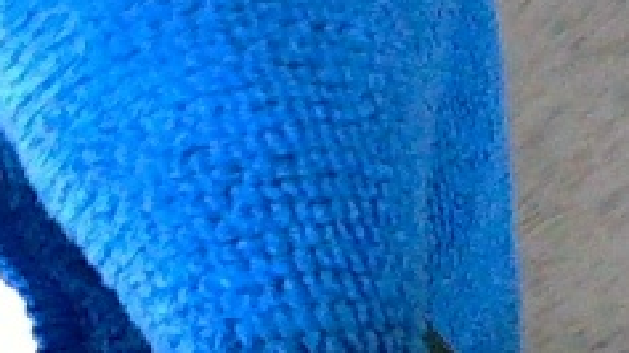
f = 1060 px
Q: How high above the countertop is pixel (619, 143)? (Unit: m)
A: About 0.000m
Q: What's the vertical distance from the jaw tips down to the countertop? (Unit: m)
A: About 0.175m
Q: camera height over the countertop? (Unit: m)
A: About 0.277m
